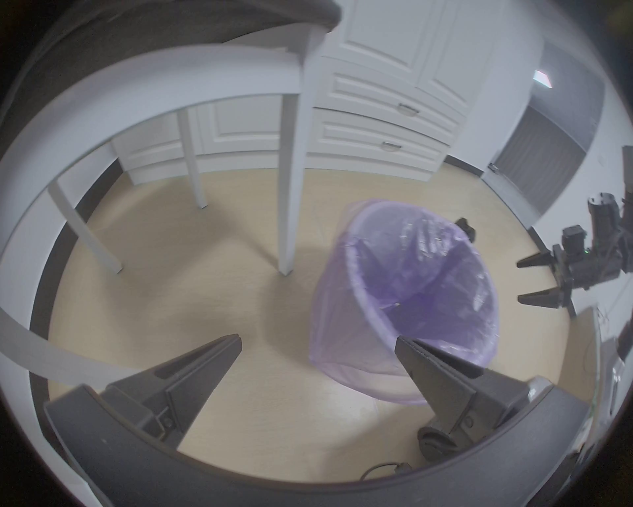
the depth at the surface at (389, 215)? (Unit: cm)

21.4 centimetres.

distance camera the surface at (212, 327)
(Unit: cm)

About 30.2 centimetres from the camera.

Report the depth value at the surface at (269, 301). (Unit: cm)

It's roughly 35.9 centimetres from the lens.

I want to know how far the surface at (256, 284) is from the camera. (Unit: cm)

That's 37.5 centimetres.

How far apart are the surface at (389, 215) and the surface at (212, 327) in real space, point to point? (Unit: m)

It's about 0.380 metres.

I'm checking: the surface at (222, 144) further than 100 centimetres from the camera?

No.

